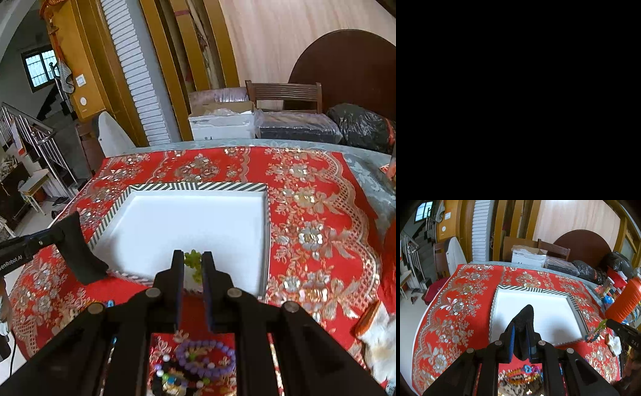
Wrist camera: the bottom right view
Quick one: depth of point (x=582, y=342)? 0.261 meters
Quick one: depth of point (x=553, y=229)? 0.815 meters
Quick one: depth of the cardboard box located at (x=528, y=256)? 0.626 meters
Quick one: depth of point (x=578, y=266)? 0.732 meters
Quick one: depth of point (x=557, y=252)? 0.842 meters
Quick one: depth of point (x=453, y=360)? 0.161 meters
